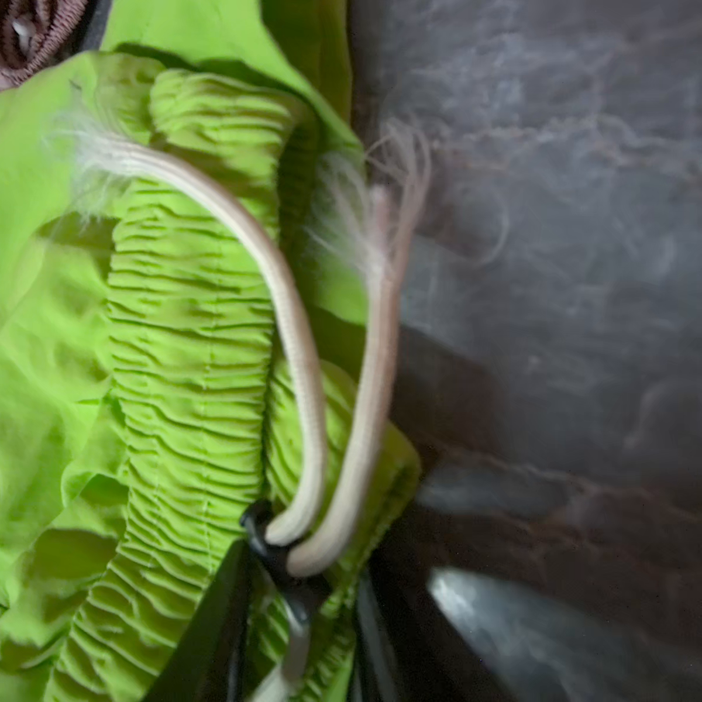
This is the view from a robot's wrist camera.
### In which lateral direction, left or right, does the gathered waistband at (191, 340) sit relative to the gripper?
Left

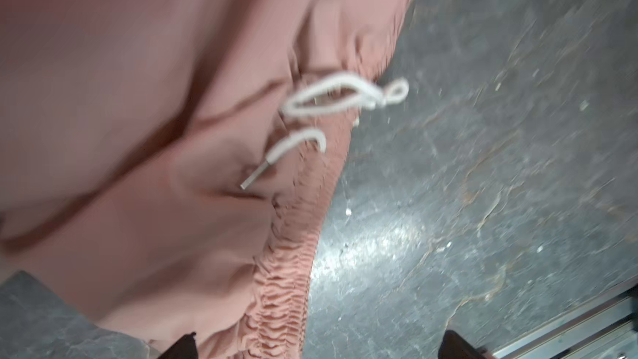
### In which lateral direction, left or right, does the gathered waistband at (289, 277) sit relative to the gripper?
Left

